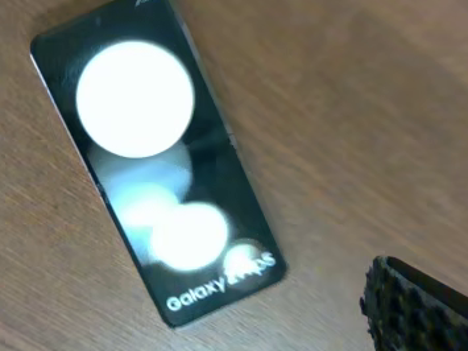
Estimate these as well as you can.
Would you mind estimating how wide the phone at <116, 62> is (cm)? ~7 centimetres.
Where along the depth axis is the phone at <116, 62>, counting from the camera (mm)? ~204 millimetres.
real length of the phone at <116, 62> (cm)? ~16 centimetres.
